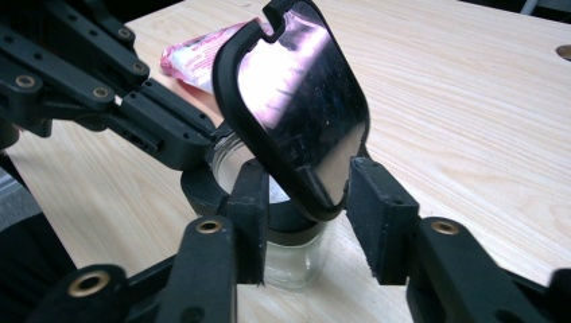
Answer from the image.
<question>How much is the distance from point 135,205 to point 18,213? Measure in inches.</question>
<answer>My estimate is 42.8 in.</answer>
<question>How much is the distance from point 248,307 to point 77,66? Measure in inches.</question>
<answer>My estimate is 6.2 in.</answer>
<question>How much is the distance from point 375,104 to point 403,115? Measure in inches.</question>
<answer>My estimate is 1.2 in.</answer>
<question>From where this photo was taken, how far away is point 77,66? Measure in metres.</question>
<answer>0.134 m, roughly.</answer>
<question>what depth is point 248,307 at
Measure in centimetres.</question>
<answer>Roughly 17.7 cm from the viewpoint.</answer>
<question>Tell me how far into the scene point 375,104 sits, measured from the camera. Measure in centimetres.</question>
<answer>30.0 cm from the camera.</answer>
